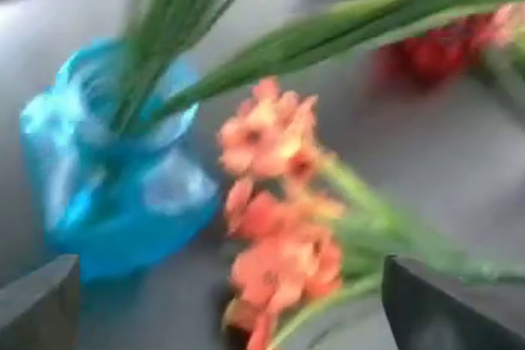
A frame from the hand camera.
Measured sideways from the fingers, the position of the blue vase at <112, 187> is 4.0 cm left.
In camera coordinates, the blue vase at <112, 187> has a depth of 18.2 cm.
